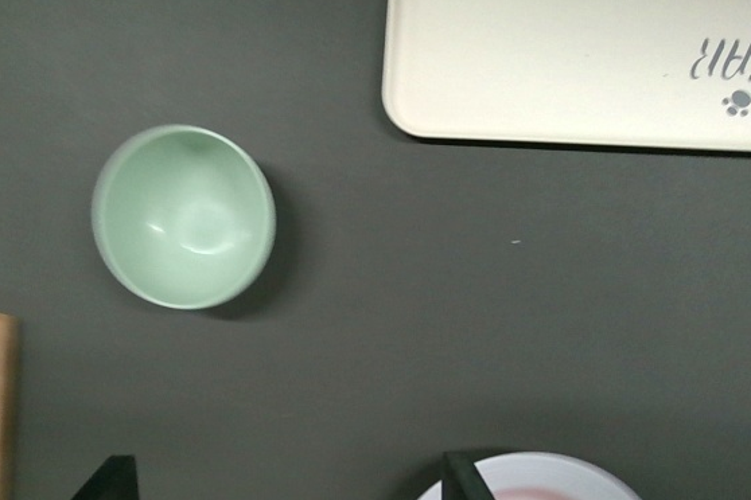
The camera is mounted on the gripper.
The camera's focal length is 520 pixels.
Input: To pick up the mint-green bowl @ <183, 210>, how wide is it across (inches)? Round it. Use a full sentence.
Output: The width across the mint-green bowl @ <183, 210> works out to 6 in.
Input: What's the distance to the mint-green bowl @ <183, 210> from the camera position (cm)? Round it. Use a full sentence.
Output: The mint-green bowl @ <183, 210> lies at roughly 43 cm from the camera.
